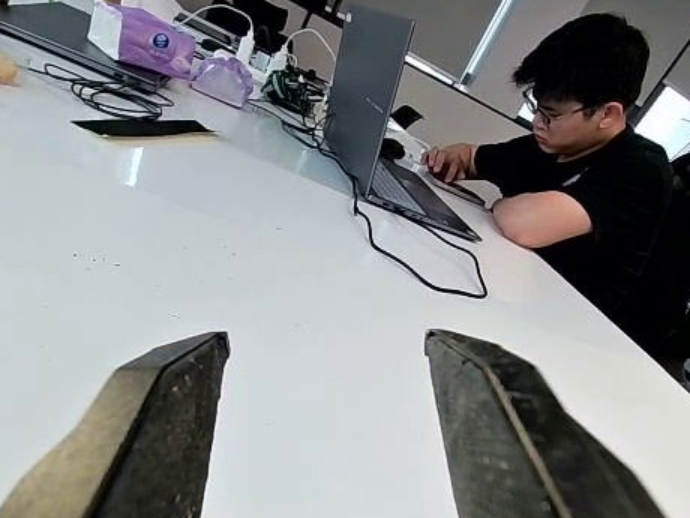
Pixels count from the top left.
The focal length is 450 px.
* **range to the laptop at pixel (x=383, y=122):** 26.9 in
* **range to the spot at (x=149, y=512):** 2.3 in
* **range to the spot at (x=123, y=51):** 26.2 in
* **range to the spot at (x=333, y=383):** 11.7 in
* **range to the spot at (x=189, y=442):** 2.9 in
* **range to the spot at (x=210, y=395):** 3.4 in
